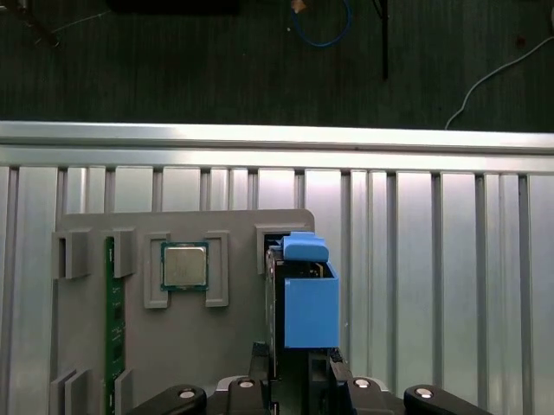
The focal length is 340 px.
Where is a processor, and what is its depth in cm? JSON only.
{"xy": [183, 265], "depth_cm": 26.2}
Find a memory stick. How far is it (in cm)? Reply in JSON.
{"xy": [109, 321], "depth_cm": 24.8}
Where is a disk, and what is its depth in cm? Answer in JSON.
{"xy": [303, 303], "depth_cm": 12.6}
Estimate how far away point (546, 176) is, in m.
0.300
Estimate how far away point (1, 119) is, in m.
1.074
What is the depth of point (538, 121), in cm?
116.8
